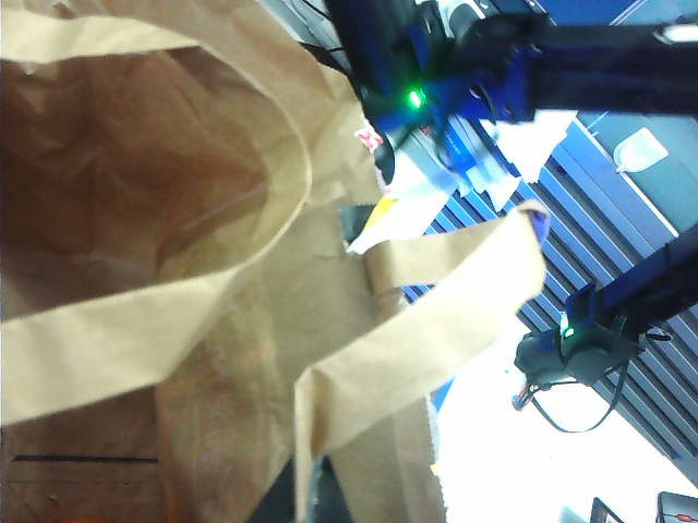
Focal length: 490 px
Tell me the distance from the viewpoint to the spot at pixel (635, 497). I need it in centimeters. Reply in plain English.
Seen from the camera, the spot at pixel (635, 497) lies at a depth of 62.3 centimeters.
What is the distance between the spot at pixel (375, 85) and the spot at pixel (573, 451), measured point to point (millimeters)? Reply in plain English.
The spot at pixel (375, 85) and the spot at pixel (573, 451) sit about 494 millimeters from each other.
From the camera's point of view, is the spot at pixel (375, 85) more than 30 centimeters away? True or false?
True.
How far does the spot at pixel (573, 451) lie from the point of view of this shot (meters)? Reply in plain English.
The z-distance from the camera to the spot at pixel (573, 451) is 0.601 meters.
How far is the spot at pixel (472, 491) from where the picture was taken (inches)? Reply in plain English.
The range from the camera to the spot at pixel (472, 491) is 19.9 inches.
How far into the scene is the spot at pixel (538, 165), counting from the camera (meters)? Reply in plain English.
From where the picture was taken, the spot at pixel (538, 165) is about 0.649 meters away.
